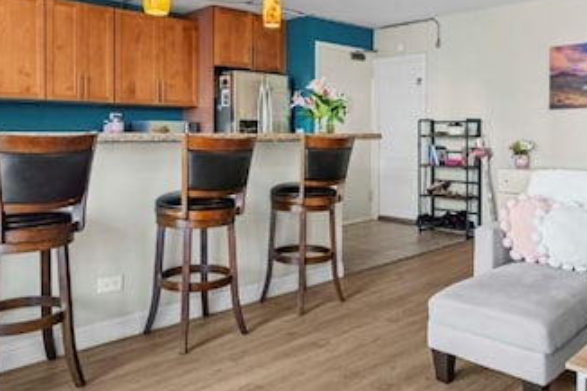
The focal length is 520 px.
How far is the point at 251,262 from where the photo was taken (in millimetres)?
3582

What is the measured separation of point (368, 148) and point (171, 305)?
3.98 meters

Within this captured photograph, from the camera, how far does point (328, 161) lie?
330 centimetres

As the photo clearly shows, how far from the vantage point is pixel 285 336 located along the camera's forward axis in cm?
301

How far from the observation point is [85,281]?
2.88m

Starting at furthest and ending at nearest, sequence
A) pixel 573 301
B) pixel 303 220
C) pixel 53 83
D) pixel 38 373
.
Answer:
pixel 53 83
pixel 303 220
pixel 38 373
pixel 573 301

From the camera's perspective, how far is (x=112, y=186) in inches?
114

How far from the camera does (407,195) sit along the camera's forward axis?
640 cm

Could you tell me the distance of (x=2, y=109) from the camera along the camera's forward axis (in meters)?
4.84

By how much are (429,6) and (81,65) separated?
3.54 meters

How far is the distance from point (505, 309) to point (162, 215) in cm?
176

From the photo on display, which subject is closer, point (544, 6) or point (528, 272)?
point (528, 272)

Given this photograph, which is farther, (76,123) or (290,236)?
(76,123)

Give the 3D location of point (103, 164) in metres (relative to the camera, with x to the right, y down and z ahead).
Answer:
(-1.00, -0.18, 2.84)

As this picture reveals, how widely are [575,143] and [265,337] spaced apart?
3.68 m

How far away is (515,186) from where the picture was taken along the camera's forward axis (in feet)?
16.3

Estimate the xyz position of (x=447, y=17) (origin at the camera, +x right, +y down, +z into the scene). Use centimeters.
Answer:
(180, -209, 572)

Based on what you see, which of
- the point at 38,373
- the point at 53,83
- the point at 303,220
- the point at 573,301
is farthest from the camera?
the point at 53,83

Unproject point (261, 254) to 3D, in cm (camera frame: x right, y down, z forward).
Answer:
(-20, 39, 364)

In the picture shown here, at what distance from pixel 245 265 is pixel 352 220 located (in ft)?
10.3

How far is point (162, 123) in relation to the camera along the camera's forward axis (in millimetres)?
5291

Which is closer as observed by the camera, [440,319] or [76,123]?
[440,319]

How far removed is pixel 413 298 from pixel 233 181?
160cm
